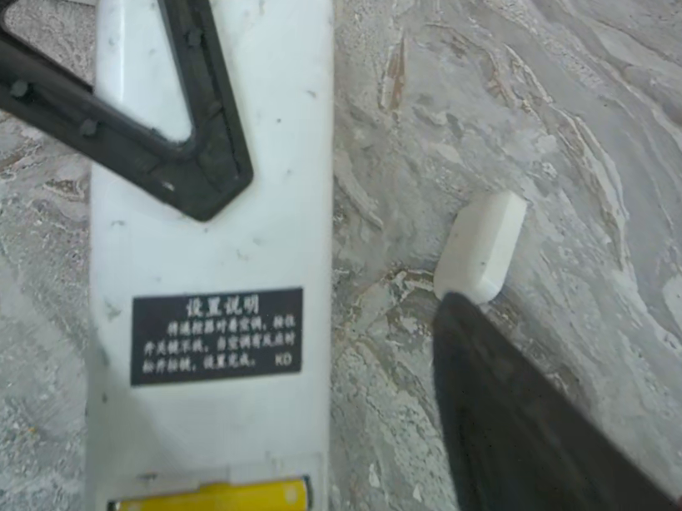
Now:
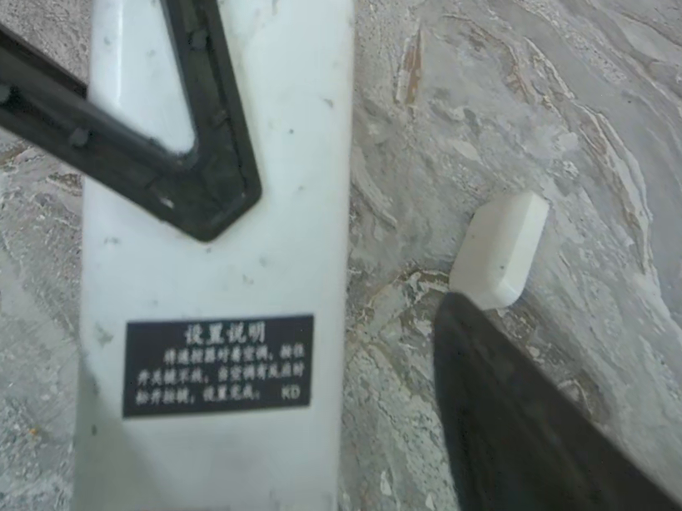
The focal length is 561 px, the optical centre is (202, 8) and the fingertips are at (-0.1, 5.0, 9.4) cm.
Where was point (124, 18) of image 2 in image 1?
[126, 21]
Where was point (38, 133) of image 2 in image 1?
[52, 124]
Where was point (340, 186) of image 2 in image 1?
[324, 169]
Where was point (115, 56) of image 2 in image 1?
[118, 55]
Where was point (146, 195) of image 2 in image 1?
[149, 180]
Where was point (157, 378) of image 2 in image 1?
[162, 348]
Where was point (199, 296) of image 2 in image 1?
[199, 272]
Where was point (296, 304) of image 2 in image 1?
[286, 278]
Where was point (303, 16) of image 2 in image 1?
[287, 16]
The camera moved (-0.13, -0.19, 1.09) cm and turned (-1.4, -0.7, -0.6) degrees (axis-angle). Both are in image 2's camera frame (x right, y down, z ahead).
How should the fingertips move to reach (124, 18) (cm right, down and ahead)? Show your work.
Match in image 1: (126, 21)
Lens distortion: small
With the camera's turn undone = (126, 21) rotated by (1.4, 0.7, 0.6) degrees = (133, 7)
Disparity in y = 7 − 18 = -11 px
Pixels from centre = 7 − 8 = -1 px
Depth = (focal length × move down − pixels from centre × move ahead) ÷ disparity = (561 × (-0.19) − (-1) × 1.09) ÷ (-11) = (-106.59 − (-1.09)) ÷ (-11) = -105.5 ÷ (-11) = 9.6 cm
Right of the camera = (x − centre x) × depth ÷ focal length = (124 − 202) × 9.6 ÷ 561 = -1.3 cm
Down from the camera = (y − centre y) × depth ÷ focal length = (18 − 8) × 9.6 ÷ 561 = 0.2 cm
Offset = (right, down, depth) − fingertips = (-1.3, 0.2, 9.6) − (-0.1, 5.0, 9.4) = (-1.2, -4.8, 0.2) cm
Is that point where the fingertips would close? no
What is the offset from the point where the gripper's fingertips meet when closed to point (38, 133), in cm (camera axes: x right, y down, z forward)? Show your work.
Match in image 1: (52, 124)
Lens distortion: small
With the camera's turn undone = (52, 124) rotated by (1.4, 0.7, 0.6) degrees = (59, 108)
Disparity in y = 108 − 133 = -25 px
Pixels from centre = 108 − 8 = 100 px
Depth = (focal length × move down − pixels from centre × move ahead) ÷ disparity = (561 × (-0.19) − 100 × 1.09) ÷ (-25) = (-106.59 − 109) ÷ (-25) = -215.59 ÷ (-25) = 8.6 cm
Right of the camera = (x − centre x) × depth ÷ focal length = (38 − 202) × 8.6 ÷ 561 = -2.5 cm
Down from the camera = (y − centre y) × depth ÷ focal length = (133 − 8) × 8.6 ÷ 561 = 1.9 cm
Offset = (right, down, depth) − fingertips = (-2.5, 1.9, 8.6) − (-0.1, 5.0, 9.4) = (-2.4, -3.1, -0.8) cm
Is that point where the fingertips would close? no
